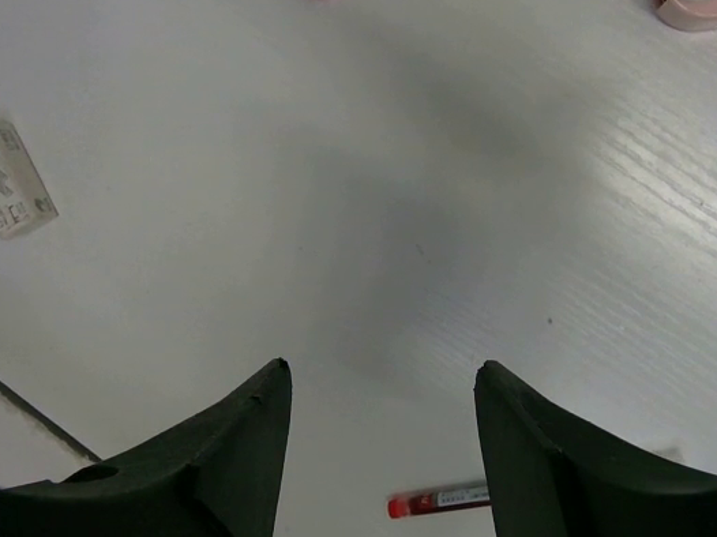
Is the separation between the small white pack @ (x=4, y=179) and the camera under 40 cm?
Yep.
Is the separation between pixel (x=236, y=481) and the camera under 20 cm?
Yep.
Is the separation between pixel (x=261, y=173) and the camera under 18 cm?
Nope.
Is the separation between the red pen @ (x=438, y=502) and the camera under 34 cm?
Yep.
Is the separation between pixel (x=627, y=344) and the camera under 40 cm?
Yep.
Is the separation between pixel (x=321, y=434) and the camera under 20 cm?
Nope.
